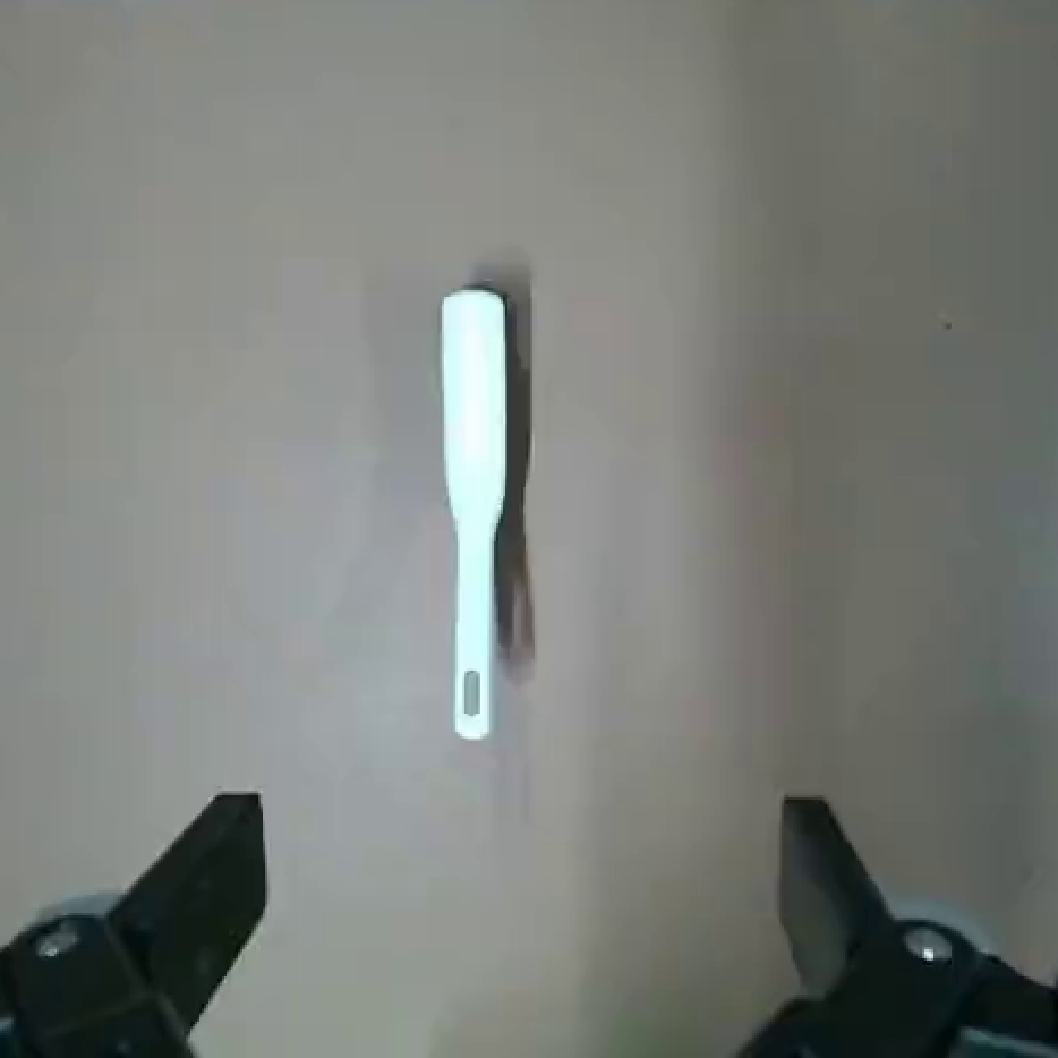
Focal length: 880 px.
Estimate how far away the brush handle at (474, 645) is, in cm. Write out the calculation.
Actual span ≈ 13.2 cm
Opposite edges: (472, 739), (478, 526)
Span in pixels = √((478 − 472)² + (739 − 526)²) = 213 px
Depth = focal length × actual span / span in pixels = 880 × 13.2 / 213 = 54.5 cm
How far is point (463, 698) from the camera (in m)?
0.542
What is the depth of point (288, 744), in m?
0.633
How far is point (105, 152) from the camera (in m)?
0.581
